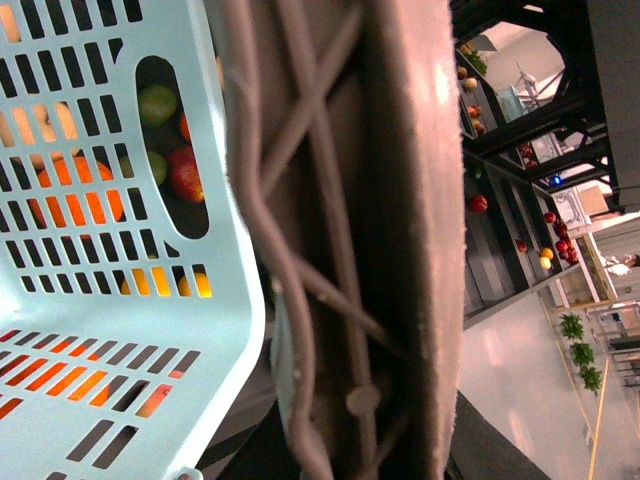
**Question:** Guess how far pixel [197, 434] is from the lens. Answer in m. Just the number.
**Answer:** 0.192

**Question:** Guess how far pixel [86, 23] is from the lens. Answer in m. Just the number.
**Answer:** 0.213

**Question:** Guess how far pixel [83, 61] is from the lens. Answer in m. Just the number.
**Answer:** 0.220

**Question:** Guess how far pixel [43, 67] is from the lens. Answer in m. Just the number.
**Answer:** 0.231

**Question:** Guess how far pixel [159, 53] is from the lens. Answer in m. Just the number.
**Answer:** 0.210

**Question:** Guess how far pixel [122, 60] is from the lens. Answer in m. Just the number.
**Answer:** 0.217

